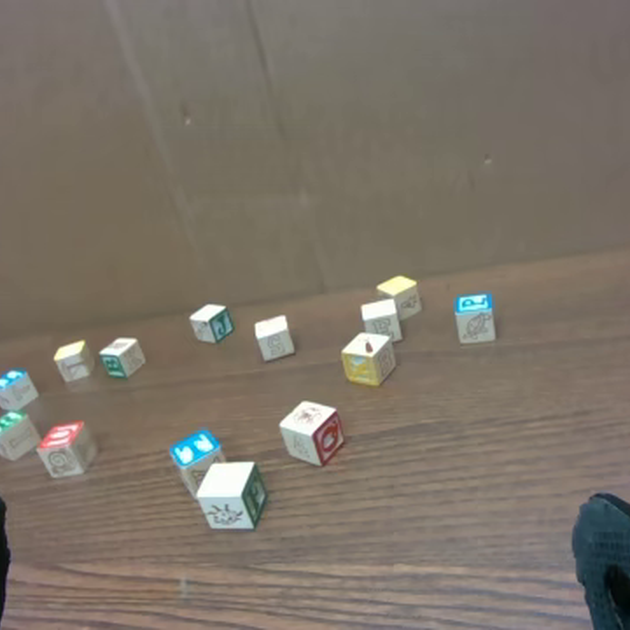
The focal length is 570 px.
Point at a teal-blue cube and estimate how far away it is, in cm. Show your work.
Position in the image: (195, 450)
Edges: (178, 473), (219, 446)
Span in pixels = sqrt((219 - 178)^2 + (473 - 446)^2) = 49 px
Actual span: about 3.2 cm
Distance = focal length * actual span / span in pixels = 570 * 3.2 / 49 = 37.2 cm
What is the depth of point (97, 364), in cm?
64.1
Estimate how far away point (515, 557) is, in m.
0.288
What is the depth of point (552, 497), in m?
0.315
